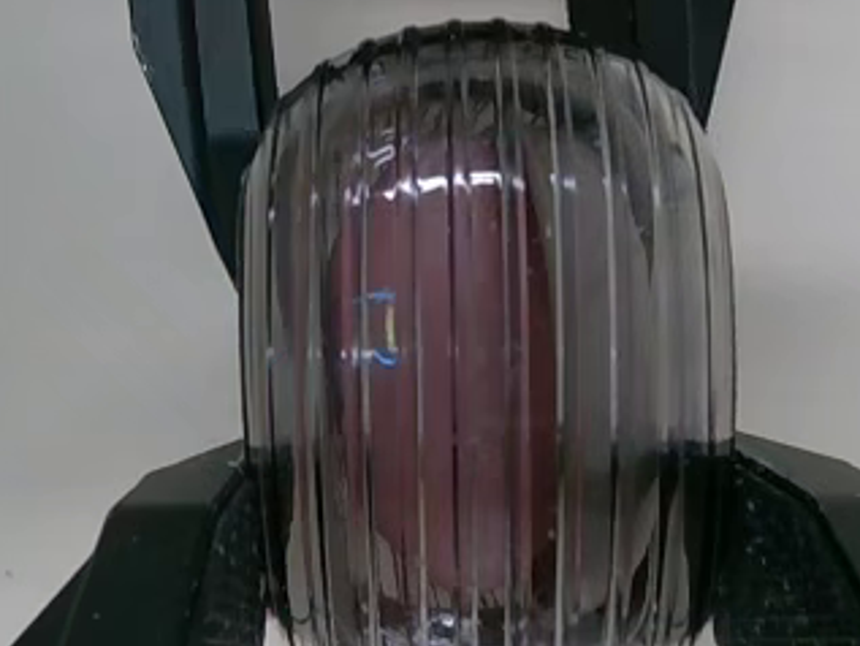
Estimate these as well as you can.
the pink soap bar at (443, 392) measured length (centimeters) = 3.6
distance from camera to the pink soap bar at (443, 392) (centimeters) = 8.1
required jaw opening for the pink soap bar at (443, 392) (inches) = 0.7
